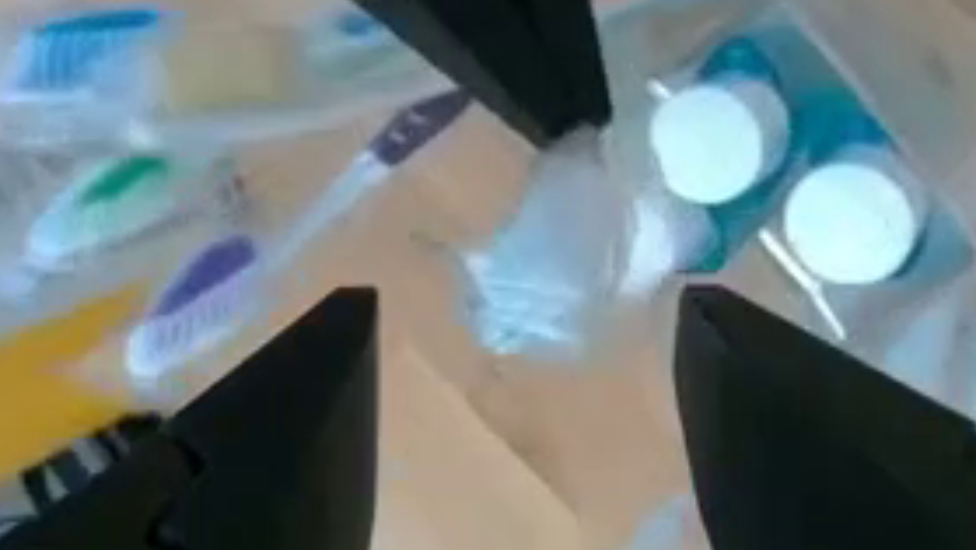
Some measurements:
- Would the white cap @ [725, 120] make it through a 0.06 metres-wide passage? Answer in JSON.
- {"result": true}
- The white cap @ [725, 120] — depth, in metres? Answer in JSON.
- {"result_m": 0.209}
